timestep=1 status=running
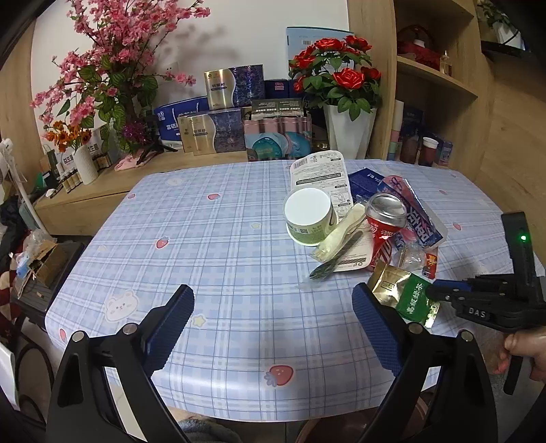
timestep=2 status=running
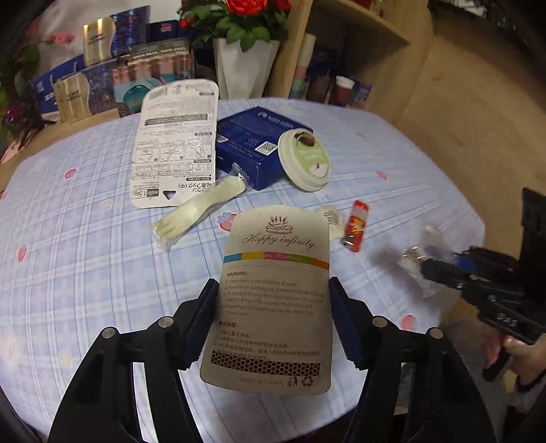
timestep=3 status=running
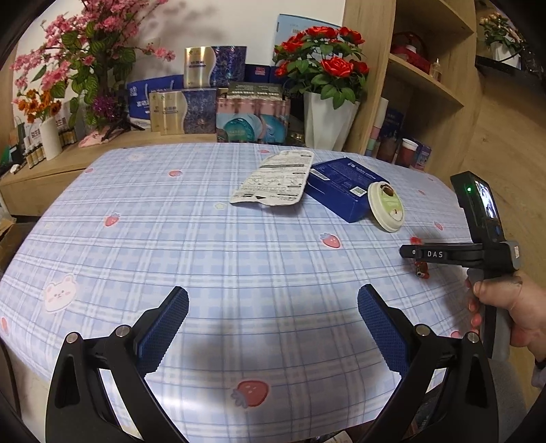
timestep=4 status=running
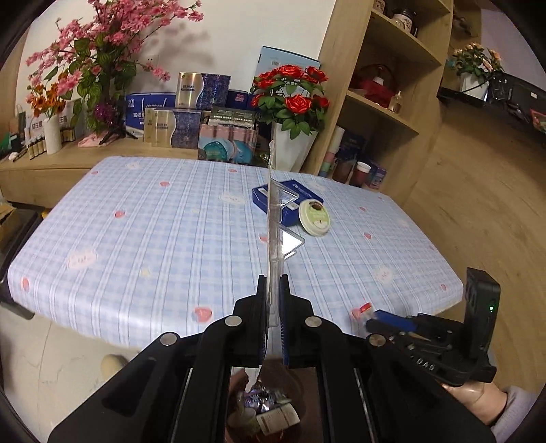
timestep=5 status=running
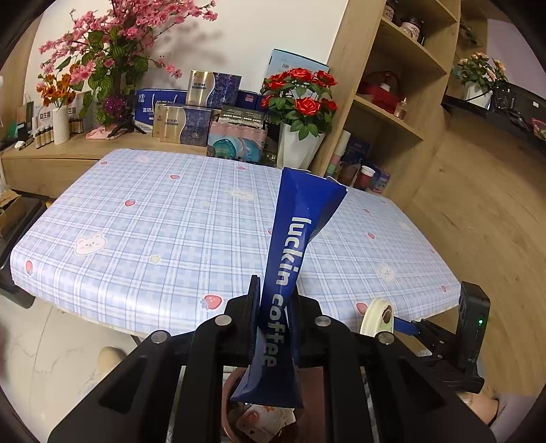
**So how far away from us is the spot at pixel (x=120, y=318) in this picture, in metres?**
0.214 m

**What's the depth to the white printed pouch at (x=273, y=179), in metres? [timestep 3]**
0.335 m

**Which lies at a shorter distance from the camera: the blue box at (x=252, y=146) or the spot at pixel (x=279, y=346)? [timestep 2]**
the spot at pixel (x=279, y=346)

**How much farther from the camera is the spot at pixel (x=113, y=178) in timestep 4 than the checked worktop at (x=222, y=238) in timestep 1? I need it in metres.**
0.114 m

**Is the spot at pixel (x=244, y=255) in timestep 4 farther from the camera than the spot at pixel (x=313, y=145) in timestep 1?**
no

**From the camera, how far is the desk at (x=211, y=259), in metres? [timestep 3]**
0.228 m

